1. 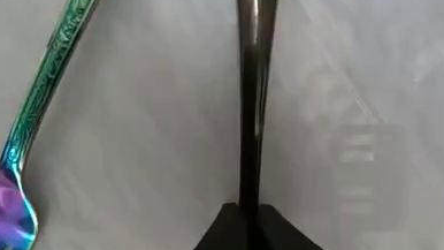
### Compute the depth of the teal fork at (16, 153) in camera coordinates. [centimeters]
9.7 cm

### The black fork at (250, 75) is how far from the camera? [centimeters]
9.7 cm

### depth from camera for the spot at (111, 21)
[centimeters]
9.3 cm

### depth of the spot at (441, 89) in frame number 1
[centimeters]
10.2 cm

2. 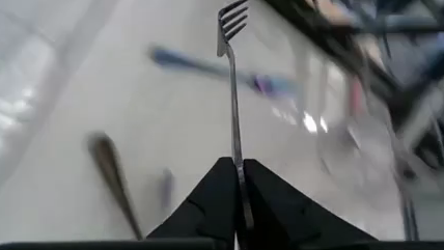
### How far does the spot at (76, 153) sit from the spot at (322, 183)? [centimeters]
35.2 cm

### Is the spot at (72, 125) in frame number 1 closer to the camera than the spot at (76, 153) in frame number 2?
Yes

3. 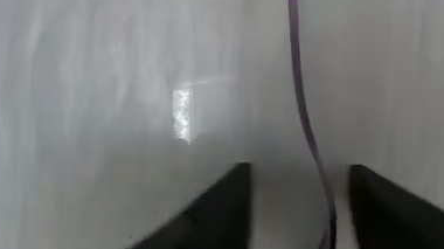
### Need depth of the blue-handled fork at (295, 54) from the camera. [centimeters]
9.8 cm

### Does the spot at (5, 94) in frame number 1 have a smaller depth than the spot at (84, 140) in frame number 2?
Yes

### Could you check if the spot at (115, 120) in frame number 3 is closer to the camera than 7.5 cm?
No

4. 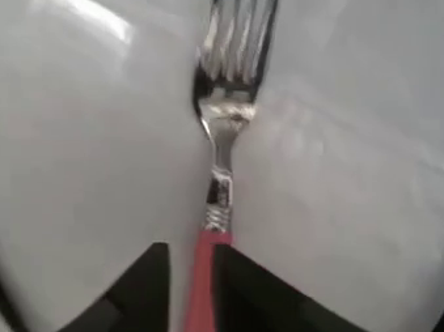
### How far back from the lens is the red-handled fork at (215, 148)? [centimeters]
17.0 cm

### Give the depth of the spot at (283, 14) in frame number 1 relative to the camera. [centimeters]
9.6 cm

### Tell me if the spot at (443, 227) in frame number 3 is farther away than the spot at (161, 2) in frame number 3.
No

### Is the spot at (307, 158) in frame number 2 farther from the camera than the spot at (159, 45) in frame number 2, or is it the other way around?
The spot at (307, 158) in frame number 2

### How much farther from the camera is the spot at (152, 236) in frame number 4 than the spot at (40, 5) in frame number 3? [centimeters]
6.3 cm

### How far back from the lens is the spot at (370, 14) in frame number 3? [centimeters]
9.4 cm

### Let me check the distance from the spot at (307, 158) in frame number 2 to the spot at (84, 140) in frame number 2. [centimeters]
32.4 cm

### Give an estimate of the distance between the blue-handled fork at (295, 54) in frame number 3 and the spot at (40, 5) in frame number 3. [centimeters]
7.0 cm

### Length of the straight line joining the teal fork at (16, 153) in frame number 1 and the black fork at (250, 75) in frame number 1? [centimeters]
6.5 cm

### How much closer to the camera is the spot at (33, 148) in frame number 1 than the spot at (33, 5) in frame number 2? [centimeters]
18.0 cm

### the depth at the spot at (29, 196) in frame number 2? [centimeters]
22.6 cm

